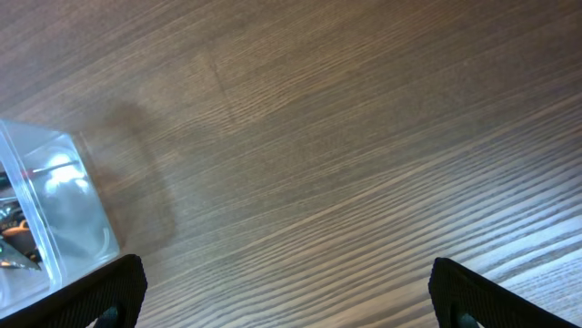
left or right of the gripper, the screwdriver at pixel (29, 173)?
left
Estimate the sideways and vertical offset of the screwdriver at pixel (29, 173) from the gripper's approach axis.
23.3 cm to the left; 4.6 cm down
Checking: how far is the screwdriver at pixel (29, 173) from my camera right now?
26.2 cm
